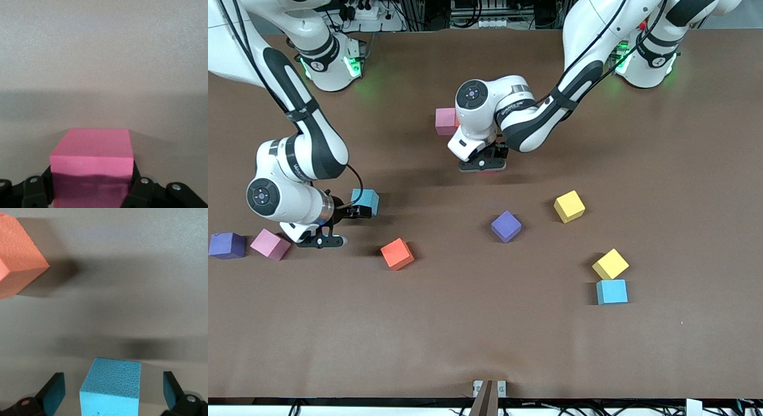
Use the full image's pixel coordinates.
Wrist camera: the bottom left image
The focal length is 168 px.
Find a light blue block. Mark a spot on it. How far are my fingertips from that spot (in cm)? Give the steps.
Where the fingertips would meet: pixel (114, 373), depth ≈ 16.4 cm
Light blue block: pixel (111, 384), depth ≈ 17.8 cm
Forward = object depth − fingertip depth = 17.8 − 16.4 = 1.4 cm
Right of the fingertips ≈ -0.4 cm
Down from the fingertips ≈ 1.6 cm
Distance = √(forward² + right² + down²) = √(1.4² + (-0.4)² + 1.6²) = 2.2 cm
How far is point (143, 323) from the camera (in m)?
0.193
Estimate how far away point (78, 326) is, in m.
0.205
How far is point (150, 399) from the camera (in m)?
0.228
